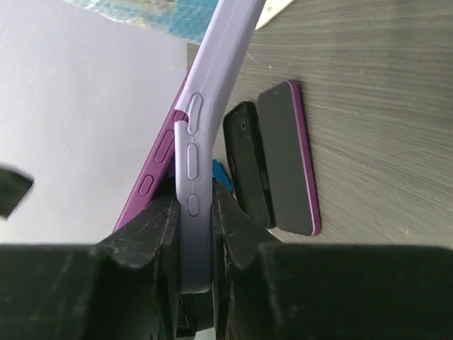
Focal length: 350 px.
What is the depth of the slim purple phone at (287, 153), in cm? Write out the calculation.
Real span ≈ 14.4 cm
Opposite edges: (277, 86), (300, 233)
Apparent span = √((300 − 277)² + (233 − 86)²) = 149 px
Distance from the camera = focal length × real span / apparent span = 350 × 14.4 / 149 = 33.8 cm
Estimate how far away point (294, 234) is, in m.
0.347
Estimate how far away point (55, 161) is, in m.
0.680
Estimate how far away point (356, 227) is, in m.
0.271
